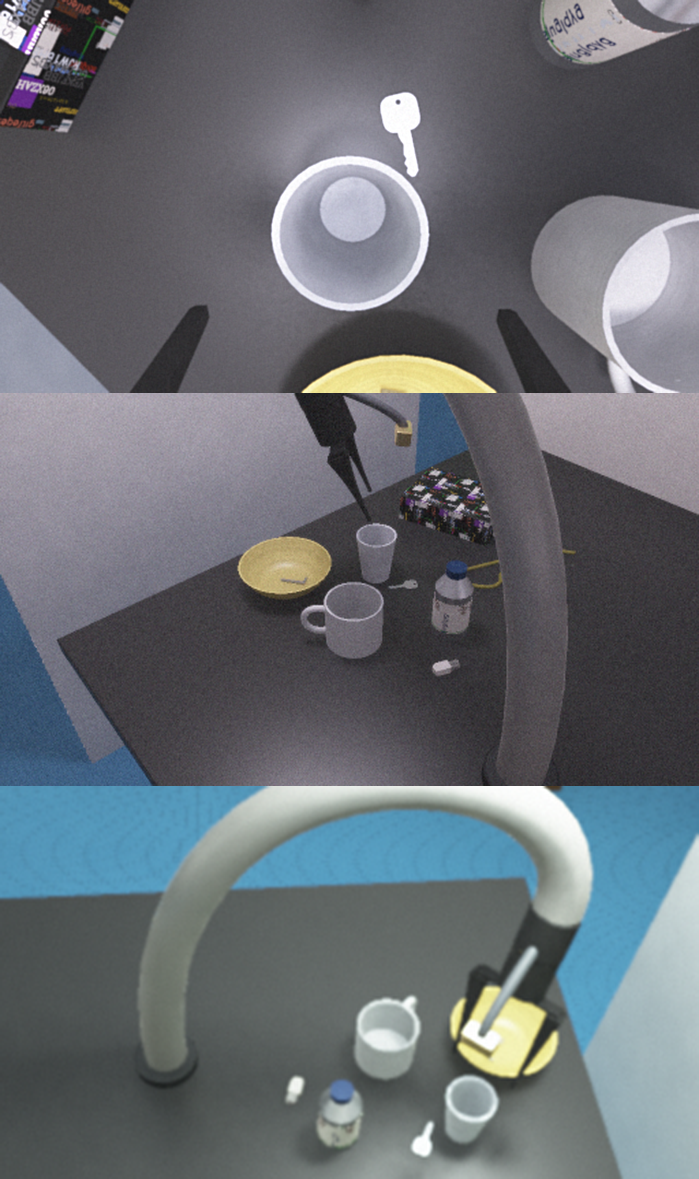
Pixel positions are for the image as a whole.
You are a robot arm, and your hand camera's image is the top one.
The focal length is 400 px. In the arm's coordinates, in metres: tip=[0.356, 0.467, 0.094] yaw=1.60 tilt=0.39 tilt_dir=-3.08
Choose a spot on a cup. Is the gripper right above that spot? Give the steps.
Cup: pixel (350, 234)
Going straight down, the gripper lands at: (355, 226)
Offset right in the image: about -0.004 m
Offset up in the image: about -0.005 m
Image right, in the arm's axes = (cos(yaw), sin(yaw)) = (cos(1.60), sin(1.60)) = (-0.029, 1.000)
Image up, in the arm's axes = (-sin(yaw), cos(yaw)) = (-1.000, -0.029)
Move = offset right * image right + offset up * image up = -0.004 * (-0.029, 1.000) + (-0.005) * (-1.000, -0.029) = (0.005, -0.004) m
Target = tip + move = (0.356, 0.467) + (0.005, -0.004) = (0.361, 0.463) m
Distance to move = sqrt(0.005^2 + (-0.004)^2) = 0.006 m
Lined up (within 0.02 m)? 0.006 < 0.02, so yes
